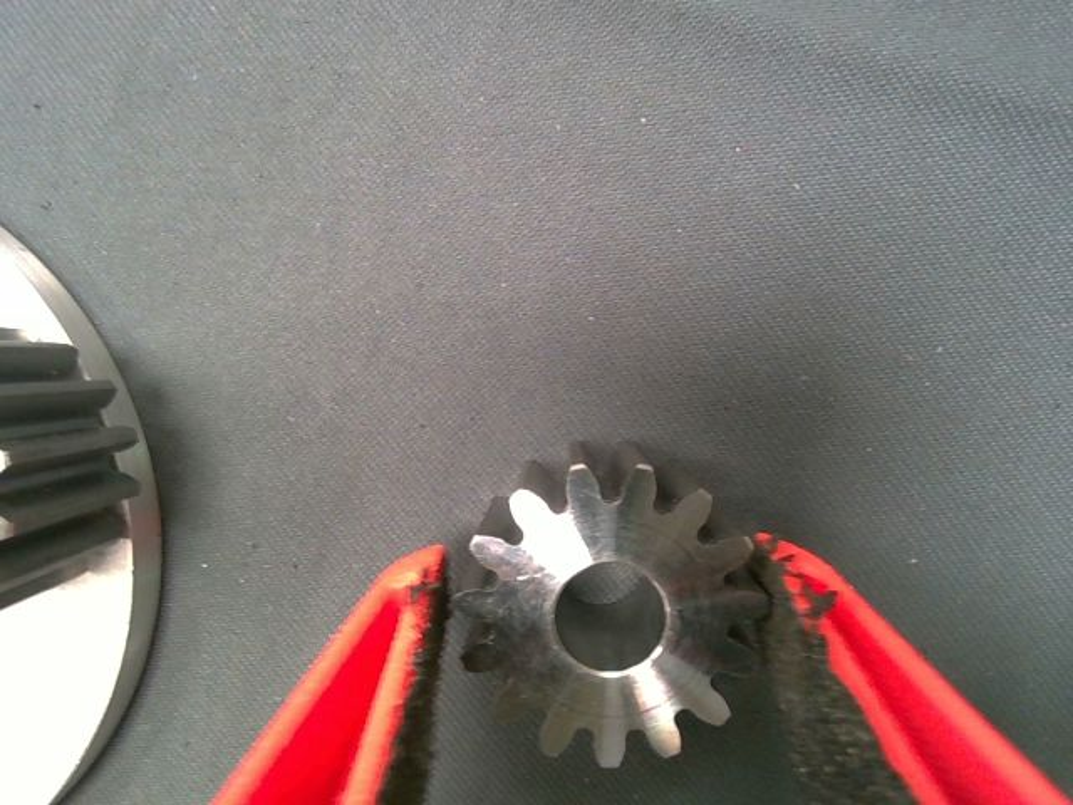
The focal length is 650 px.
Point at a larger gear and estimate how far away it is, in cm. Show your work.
Location: (616, 671)
Opposite edges: (530, 484), (681, 710)
Apparent size = √((681 - 530)² + (710 - 484)²) = 272 px
Physical size ≈ 3.6 cm
Distance = focal length · physical size / apparent size = 650 · 3.6 / 272 = 8.6 cm
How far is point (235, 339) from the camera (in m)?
0.109
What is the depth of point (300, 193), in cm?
10.7
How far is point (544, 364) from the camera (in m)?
0.108
